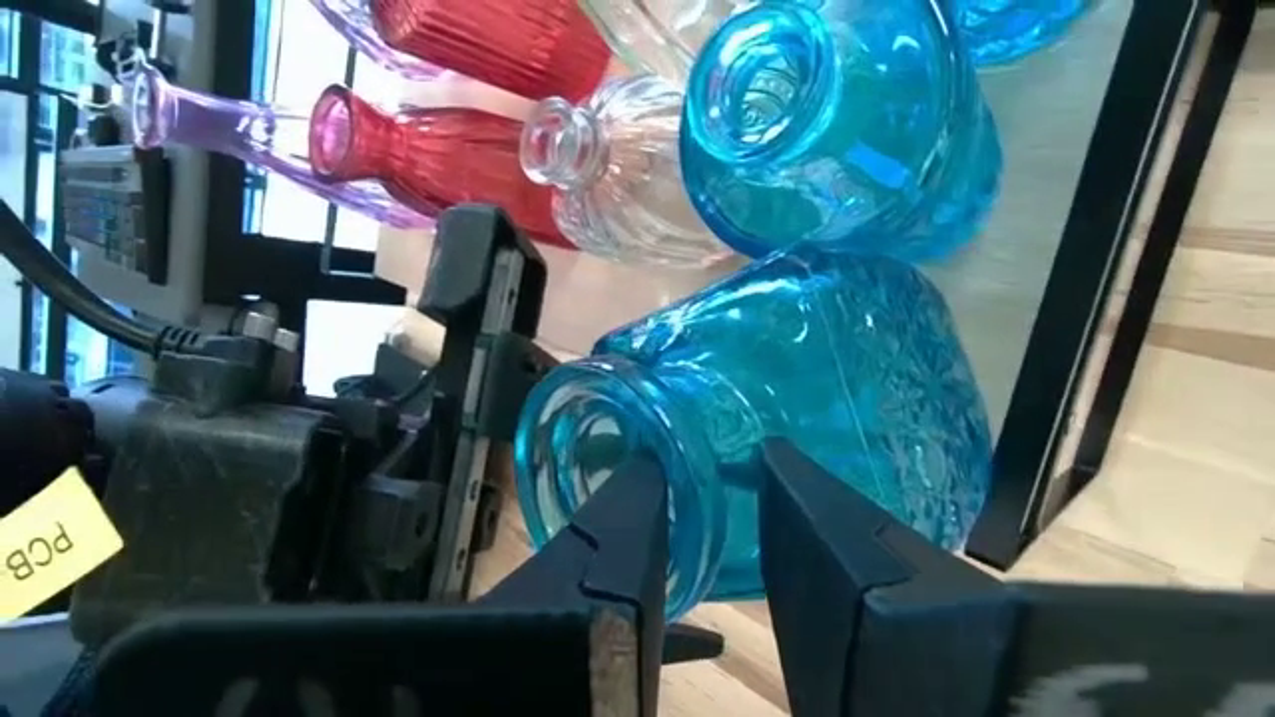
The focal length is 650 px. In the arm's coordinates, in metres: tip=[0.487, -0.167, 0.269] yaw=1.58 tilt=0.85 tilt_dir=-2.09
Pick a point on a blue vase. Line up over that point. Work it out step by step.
Blue vase: at (807, 355)
Spot straight below the gripper: (712, 468)
Error right in the picture ≈ 0.002 m
Error up in the picture ≈ 0.020 m
Picture right, in the arm's axes = (cos(yaw), sin(yaw)) = (cos(1.58), sin(1.58)) = (-0.009, 1.000)
Picture up, in the arm's axes = (-sin(yaw), cos(yaw)) = (-1.000, -0.009)
Move = error right × picture right + error up × picture up = 0.002 × (-0.009, 1.000) + 0.020 × (-1.000, -0.009) = (-0.020, 0.002) m
New position = tip + move = (0.487, -0.167) + (-0.020, 0.002) = (0.467, -0.165) m
Distance to move = √((-0.020)² + 0.002²) = 0.02010 m
Already lined up (within 0.02 m)? 0.02010 ≥ 0.02, so no
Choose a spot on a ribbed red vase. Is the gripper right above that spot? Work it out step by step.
Ribbed red vase: at (441, 152)
Spot straight below the gripper: (712, 468)
Error right in the picture ≈ -0.170 m
Error up in the picture ≈ 0.107 m
Picture right, in the arm's axes = (cos(yaw), sin(yaw)) = (cos(1.58), sin(1.58)) = (-0.009, 1.000)
Picture up, in the arm's axes = (-sin(yaw), cos(yaw)) = (-1.000, -0.009)
Move = error right × picture right + error up × picture up = -0.170 × (-0.009, 1.000) + 0.107 × (-1.000, -0.009) = (-0.105, -0.171) m
New position = tip + move = (0.487, -0.167) + (-0.105, -0.171) = (0.382, -0.338) m
Distance to move = √((-0.105)² + (-0.171)²) = 0.201 m
Lined up (within 0.02 m)? 0.201 ≥ 0.02, so no
